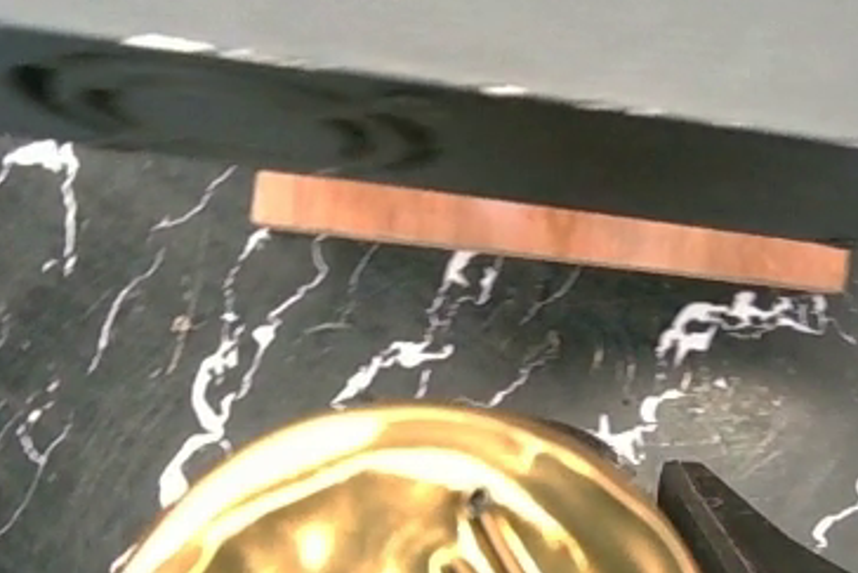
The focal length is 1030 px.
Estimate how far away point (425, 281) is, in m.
0.39
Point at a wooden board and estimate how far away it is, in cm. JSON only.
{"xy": [312, 203], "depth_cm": 38.1}
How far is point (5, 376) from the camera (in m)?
0.39
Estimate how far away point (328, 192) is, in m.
0.38
